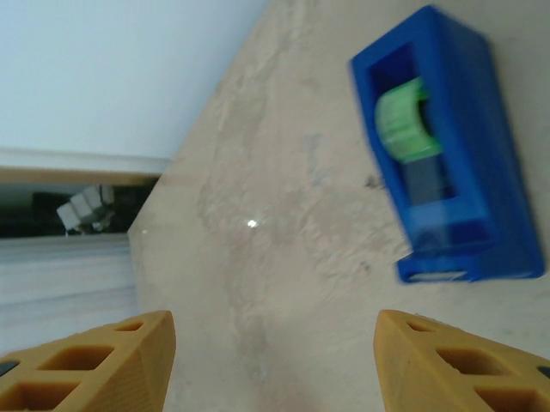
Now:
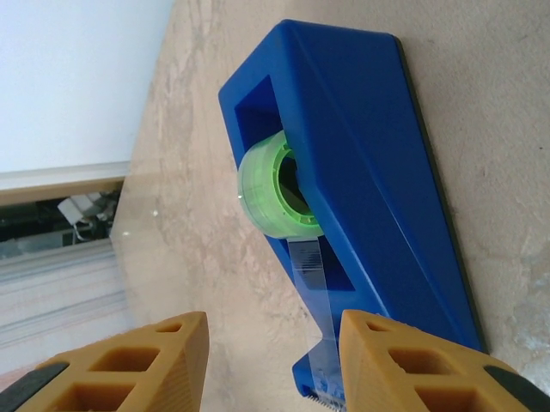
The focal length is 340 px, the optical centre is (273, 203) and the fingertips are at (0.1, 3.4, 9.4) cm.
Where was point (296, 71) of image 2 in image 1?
[435, 37]
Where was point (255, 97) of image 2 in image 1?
[389, 60]
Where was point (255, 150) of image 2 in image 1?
[396, 90]
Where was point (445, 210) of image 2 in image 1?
[516, 159]
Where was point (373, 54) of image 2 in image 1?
[473, 42]
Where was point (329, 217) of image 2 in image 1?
[452, 136]
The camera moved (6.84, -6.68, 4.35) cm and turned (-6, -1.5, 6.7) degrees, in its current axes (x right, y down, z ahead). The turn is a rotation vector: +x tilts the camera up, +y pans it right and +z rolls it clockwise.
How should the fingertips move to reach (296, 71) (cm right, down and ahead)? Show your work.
Match in image 1: (435, 37)
Lens distortion: small
Without the rotation = (435, 37) rotated by (6, 1.5, -6.7) degrees = (432, -32)
Disparity in x = 432 - 296 = 136 px
Pixels from centre = 432 - 273 = 159 px
Depth = (focal length * move right - pixels from centre * move ahead) / disparity = (340 * 6.84 - 159 * 4.35) / 136 = (2325.6 - 691.65) / 136 = 1633.95 / 136 = 12.0 cm
Right of the camera = (x - centre x) * depth / focal length = (296 - 273) * 12.0 / 340 = 0.8 cm
Down from the camera = (y - centre y) * depth / focal length = (71 - 203) * 12.0 / 340 = -4.7 cm
Offset = (right, down, depth) - fingertips = (0.8, -4.7, 12.0) - (0.1, 3.4, 9.4) = (0.7, -8.1, 2.6) cm
Between the fingers? no
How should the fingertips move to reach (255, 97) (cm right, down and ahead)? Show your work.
Match in image 1: (389, 60)
Lens distortion: small
Without the rotation = (389, 60) rotated by (6, 1.5, -6.7) degrees = (385, 0)
Disparity in x = 385 - 255 = 130 px
Pixels from centre = 385 - 273 = 112 px
Depth = (focal length * move right - pixels from centre * move ahead) / disparity = (340 * 6.84 - 112 * 4.35) / 130 = (2325.6 - 487.2) / 130 = 1838.4 / 130 = 14.1 cm
Right of the camera = (x - centre x) * depth / focal length = (255 - 273) * 14.1 / 340 = -0.7 cm
Down from the camera = (y - centre y) * depth / focal length = (97 - 203) * 14.1 / 340 = -4.4 cm
Offset = (right, down, depth) - fingertips = (-0.7, -4.4, 14.1) - (0.1, 3.4, 9.4) = (-0.8, -7.8, 4.7) cm
Between the fingers? no
